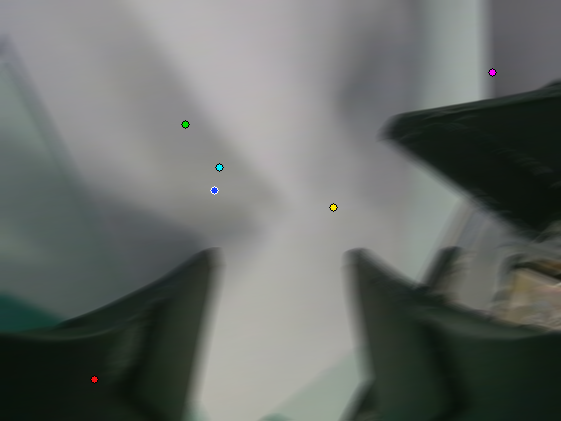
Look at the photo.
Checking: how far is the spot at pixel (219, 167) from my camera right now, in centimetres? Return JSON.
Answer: {"answer_cm": 13.8}
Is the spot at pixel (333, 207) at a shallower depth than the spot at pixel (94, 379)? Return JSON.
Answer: {"answer": false}
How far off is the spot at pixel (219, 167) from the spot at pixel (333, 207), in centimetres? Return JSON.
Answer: {"answer_cm": 8.7}
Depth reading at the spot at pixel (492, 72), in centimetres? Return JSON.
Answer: {"answer_cm": 40.9}
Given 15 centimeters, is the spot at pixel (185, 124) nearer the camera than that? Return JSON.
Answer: {"answer": true}
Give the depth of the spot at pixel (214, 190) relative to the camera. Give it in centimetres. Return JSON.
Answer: {"answer_cm": 13.9}
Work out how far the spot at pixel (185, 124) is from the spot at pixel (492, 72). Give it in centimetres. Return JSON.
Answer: {"answer_cm": 42.8}
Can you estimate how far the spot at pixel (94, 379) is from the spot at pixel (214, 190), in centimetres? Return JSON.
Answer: {"answer_cm": 9.0}
